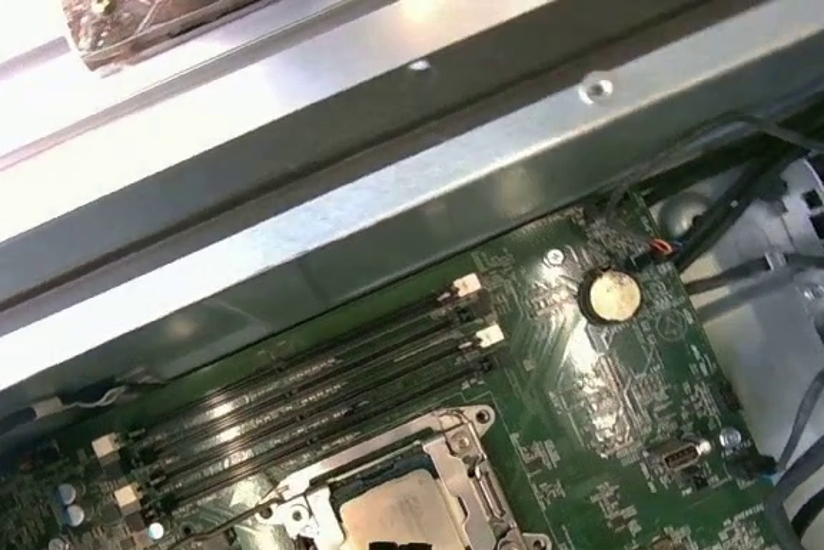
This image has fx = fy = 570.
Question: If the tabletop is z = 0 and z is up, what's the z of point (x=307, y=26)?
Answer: 0 inches

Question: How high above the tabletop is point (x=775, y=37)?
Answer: 7 inches

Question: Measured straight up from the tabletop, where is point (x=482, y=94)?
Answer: 7 inches

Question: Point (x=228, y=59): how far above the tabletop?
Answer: 0 inches

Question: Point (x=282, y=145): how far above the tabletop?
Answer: 7 inches

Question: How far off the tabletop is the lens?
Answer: 10 inches

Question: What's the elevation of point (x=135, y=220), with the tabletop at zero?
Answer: 7 inches

